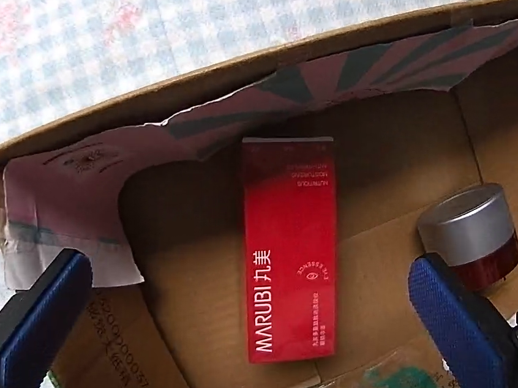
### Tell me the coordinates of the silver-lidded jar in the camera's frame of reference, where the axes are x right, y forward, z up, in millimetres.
(108, 158, -42)

